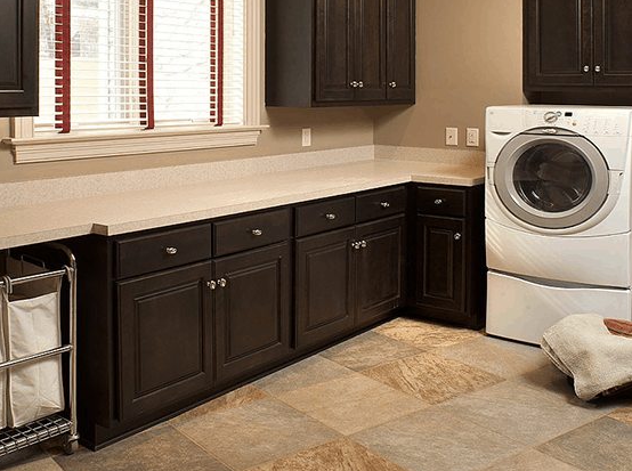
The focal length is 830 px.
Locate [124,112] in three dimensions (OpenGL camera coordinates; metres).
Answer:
(-0.90, 0.58, -3.91)

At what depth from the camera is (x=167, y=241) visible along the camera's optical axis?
3203 mm

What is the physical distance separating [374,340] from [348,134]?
1.47 metres

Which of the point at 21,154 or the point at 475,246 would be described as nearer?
the point at 21,154

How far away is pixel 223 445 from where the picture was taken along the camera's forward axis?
10.3 feet

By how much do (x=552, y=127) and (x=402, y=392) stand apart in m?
1.51

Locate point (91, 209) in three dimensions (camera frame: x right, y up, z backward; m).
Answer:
(-0.90, 0.11, -3.33)

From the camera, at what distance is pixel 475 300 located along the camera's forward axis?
4565 millimetres

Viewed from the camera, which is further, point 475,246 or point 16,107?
point 475,246

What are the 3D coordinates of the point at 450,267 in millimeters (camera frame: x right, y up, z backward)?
(742, -176, -4576)

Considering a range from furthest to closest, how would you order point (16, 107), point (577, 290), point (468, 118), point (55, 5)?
point (468, 118), point (577, 290), point (55, 5), point (16, 107)

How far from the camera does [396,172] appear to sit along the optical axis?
15.5 feet

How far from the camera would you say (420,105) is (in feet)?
17.1

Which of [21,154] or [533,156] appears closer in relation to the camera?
[21,154]

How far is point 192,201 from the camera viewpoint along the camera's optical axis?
3562 mm

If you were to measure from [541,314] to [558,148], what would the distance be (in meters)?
0.85

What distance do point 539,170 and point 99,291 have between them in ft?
7.56

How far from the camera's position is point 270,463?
299 centimetres

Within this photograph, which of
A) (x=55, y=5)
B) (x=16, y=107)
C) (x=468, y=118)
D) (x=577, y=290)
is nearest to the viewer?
(x=16, y=107)

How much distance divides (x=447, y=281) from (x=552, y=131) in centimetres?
103

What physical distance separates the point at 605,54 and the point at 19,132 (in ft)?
9.69

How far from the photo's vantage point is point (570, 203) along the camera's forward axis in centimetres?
409

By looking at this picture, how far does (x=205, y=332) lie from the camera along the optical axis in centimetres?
342
